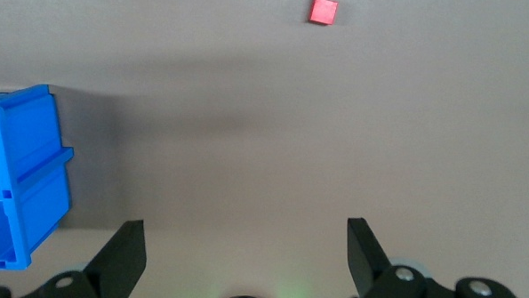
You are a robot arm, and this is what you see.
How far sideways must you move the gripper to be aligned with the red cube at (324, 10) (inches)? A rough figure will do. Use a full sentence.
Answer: Laterally, the red cube at (324, 10) lies away from the gripper tips by 4 inches to the right.
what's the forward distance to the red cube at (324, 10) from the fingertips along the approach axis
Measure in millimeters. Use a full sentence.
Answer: The red cube at (324, 10) lies ahead of the gripper tips, along the gripper axis, by 373 millimeters.
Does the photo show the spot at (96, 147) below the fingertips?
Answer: No.
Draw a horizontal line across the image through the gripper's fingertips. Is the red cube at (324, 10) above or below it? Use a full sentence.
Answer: In the image, the red cube at (324, 10) is above the gripper's fingertips.
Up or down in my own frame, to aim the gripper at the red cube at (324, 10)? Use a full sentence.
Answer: To aim directly at the red cube at (324, 10), the end effector must shift, in its own frame, up.
